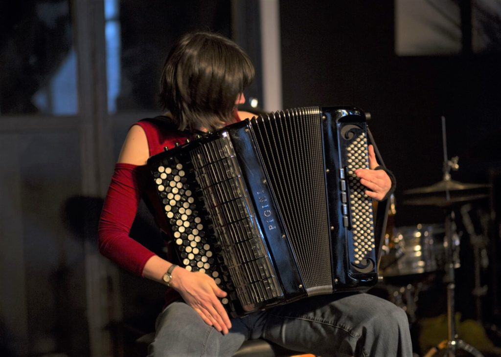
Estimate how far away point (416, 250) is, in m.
5.734
